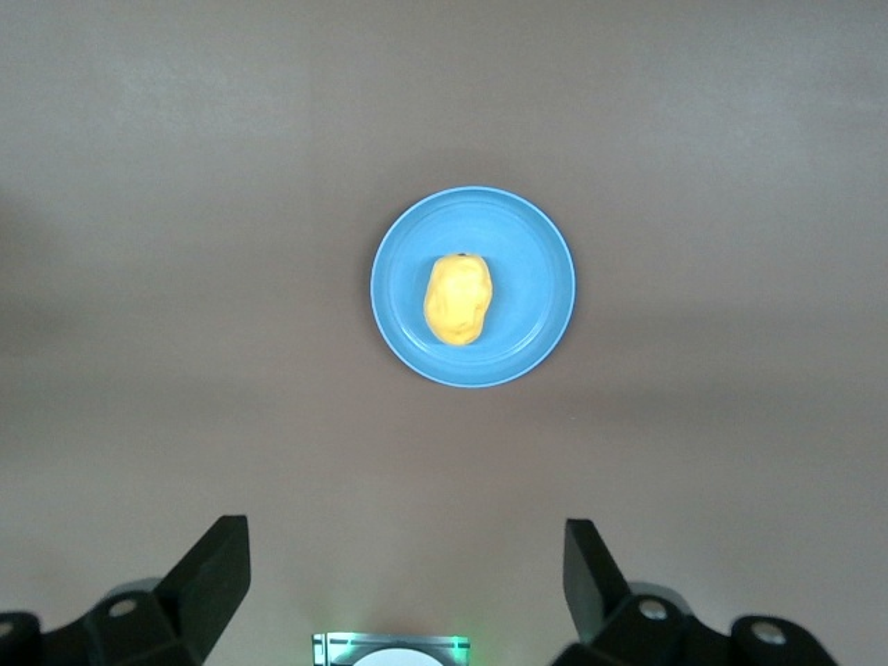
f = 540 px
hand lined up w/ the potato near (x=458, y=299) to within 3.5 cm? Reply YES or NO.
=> NO
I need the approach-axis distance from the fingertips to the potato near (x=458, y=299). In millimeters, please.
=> 350
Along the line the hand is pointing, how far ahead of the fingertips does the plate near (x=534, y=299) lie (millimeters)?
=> 387
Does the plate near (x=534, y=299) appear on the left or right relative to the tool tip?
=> right
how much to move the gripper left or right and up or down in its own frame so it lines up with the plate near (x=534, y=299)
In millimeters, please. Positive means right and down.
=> 103, -52
